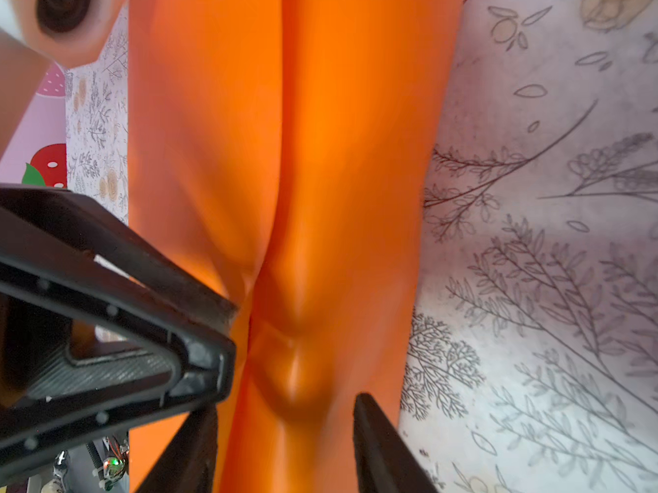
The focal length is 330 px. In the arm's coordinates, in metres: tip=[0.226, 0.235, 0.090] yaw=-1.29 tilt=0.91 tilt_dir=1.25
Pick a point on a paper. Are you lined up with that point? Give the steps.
Paper: at (584, 388)
Where the gripper would land if lowered straight down: (316, 396)
Error right in the image ≈ 0.059 m
Error up in the image ≈ 0.001 m
Image right, in the arm's axes = (cos(yaw), sin(yaw)) = (cos(-1.29), sin(-1.29)) = (0.277, -0.961)
Image up, in the arm's axes = (-sin(yaw), cos(yaw)) = (0.961, 0.277)
Move = error right * image right + error up * image up = 0.059 * (0.277, -0.961) + 0.001 * (0.961, 0.277) = (0.017, -0.056) m
New position = tip + move = (0.226, 0.235) + (0.017, -0.056) = (0.243, 0.179) m
Distance to move = sqrt(0.017^2 + (-0.056)^2) = 0.059 m
Lined up (within 0.02 m)? 0.059 >= 0.02, so no
